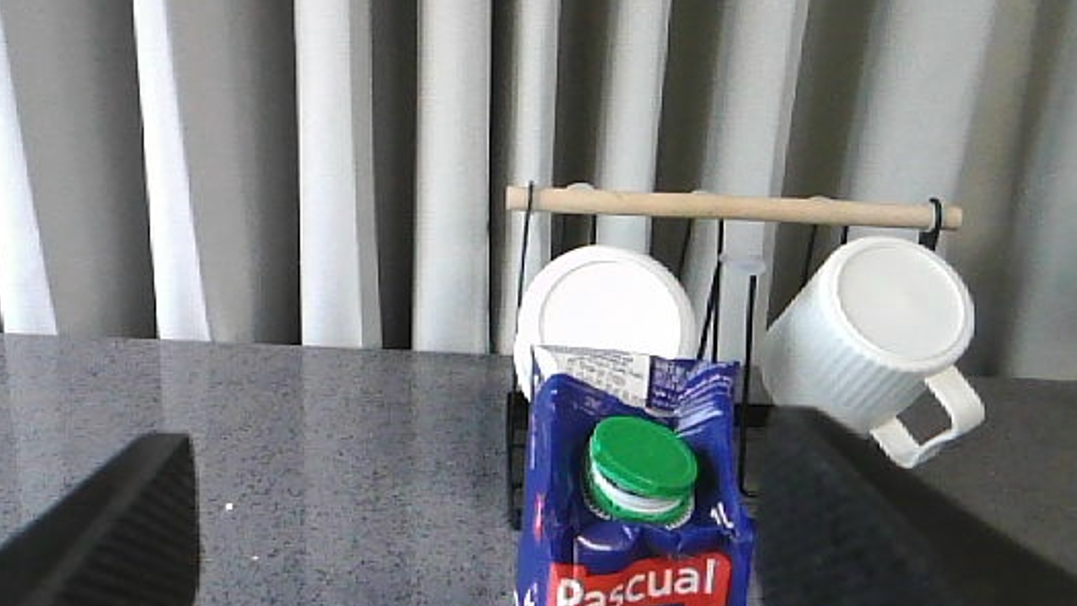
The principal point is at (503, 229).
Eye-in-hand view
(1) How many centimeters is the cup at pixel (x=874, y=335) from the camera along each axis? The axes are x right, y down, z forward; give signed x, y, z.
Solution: (17.7, 5.1, 48.3)
